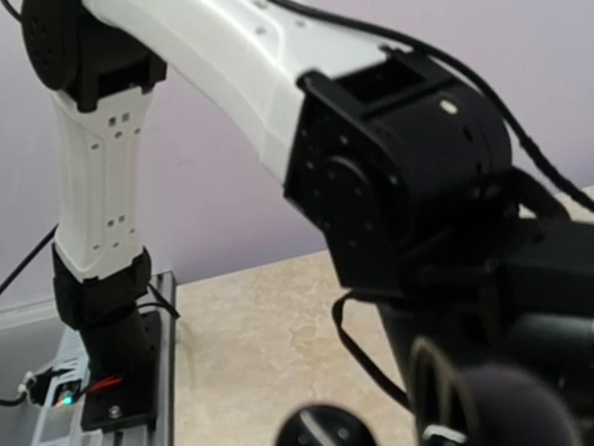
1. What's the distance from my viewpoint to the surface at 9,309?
Around 840 mm.
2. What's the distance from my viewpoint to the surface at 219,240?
Around 873 mm.
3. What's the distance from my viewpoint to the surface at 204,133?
Around 820 mm.
